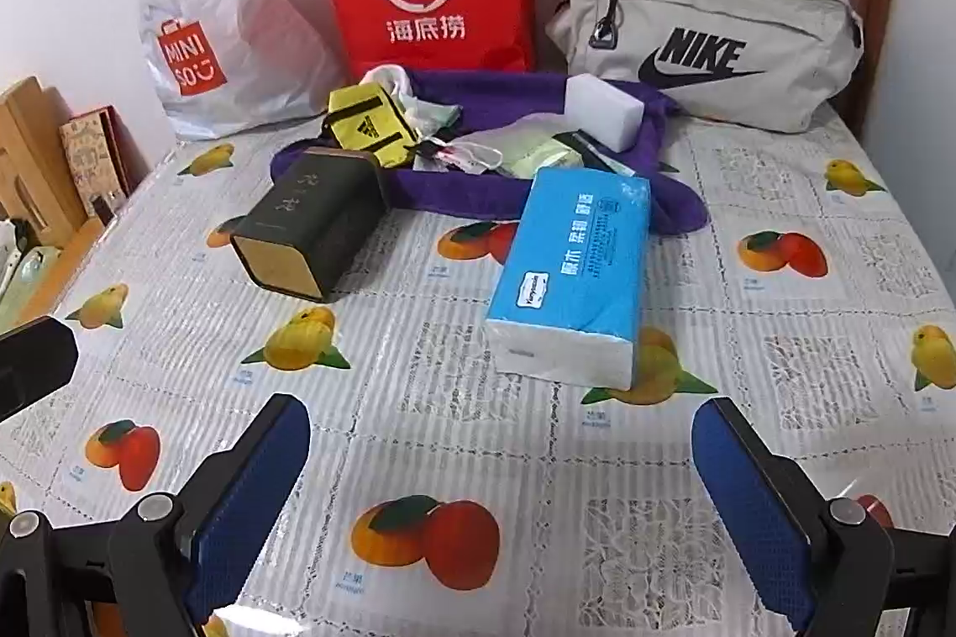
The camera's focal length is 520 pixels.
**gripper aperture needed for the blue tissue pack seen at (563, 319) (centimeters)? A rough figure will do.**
8 centimeters or so.

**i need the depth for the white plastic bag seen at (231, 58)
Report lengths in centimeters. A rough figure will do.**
The camera is 50 centimeters from the white plastic bag seen at (231, 58).

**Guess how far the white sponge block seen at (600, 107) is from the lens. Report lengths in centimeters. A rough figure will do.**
The white sponge block seen at (600, 107) sits about 48 centimeters away.

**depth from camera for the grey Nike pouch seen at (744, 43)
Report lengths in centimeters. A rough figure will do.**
About 48 centimeters.

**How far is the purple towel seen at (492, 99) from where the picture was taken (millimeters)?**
That's 579 millimeters.

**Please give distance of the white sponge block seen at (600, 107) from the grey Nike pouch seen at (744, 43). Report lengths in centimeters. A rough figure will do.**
Around 19 centimeters, point to point.

